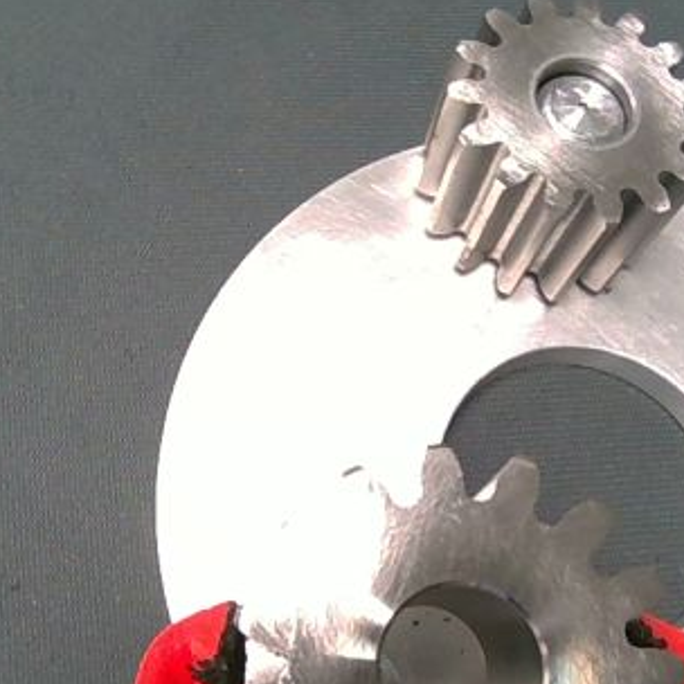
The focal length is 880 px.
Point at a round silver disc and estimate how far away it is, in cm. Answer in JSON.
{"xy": [338, 354], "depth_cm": 14.3}
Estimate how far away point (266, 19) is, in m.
0.167
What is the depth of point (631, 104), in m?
0.133
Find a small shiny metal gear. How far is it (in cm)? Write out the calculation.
Location: (556, 163)
Edges: (517, 287), (609, 26)
Size in pixels = sqrt((609 - 517)**2 + (287 - 26)**2) = 277 px
Actual size ~ 4.3 cm
Depth = focal length * actual size / size in pixels = 880 * 4.3 / 277 = 13.7 cm
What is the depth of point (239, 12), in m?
0.167
